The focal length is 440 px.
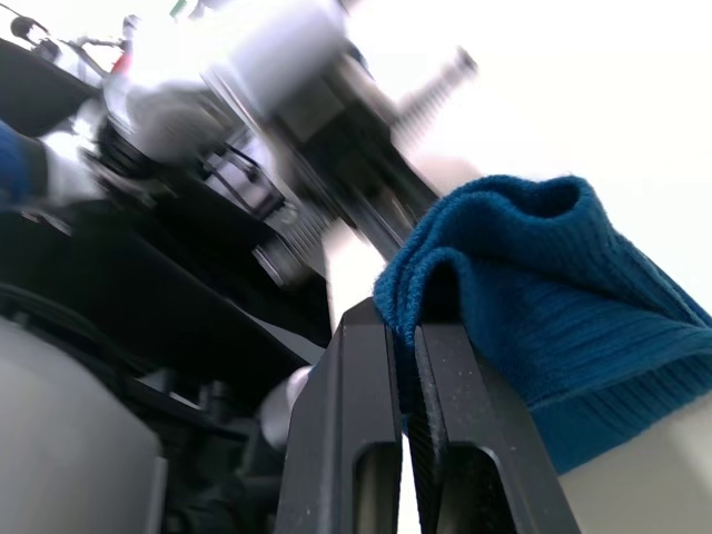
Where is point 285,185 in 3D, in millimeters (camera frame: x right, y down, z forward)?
(-26, -31, 164)

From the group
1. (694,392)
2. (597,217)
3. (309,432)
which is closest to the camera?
(309,432)

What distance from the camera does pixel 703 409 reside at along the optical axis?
10.8cm

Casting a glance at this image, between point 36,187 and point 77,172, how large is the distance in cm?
2.6

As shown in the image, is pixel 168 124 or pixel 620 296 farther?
pixel 168 124

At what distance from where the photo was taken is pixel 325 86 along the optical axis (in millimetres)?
125

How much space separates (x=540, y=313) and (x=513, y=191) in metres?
0.027

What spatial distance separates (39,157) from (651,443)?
331 millimetres

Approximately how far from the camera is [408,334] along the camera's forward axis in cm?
7.6

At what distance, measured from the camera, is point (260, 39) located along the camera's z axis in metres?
0.109

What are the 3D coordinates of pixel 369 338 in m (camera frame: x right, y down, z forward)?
(0.002, 0.012, 0.072)

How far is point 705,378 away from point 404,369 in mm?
79

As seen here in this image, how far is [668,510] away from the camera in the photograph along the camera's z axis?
0.349 ft

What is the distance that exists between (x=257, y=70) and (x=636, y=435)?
0.138m

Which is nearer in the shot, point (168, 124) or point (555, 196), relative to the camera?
point (555, 196)

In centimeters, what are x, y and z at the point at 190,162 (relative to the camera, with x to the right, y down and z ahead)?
(-10.5, -6.7, 27.6)

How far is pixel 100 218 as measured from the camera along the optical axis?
299mm

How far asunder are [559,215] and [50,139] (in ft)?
1.039

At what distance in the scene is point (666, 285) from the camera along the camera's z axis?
0.309 feet

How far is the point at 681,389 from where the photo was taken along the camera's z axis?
103 mm

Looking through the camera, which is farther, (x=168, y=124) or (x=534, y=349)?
(x=168, y=124)

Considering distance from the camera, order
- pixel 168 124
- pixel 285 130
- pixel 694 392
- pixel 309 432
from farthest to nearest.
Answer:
pixel 168 124 > pixel 285 130 > pixel 694 392 > pixel 309 432

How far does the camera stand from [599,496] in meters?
0.117
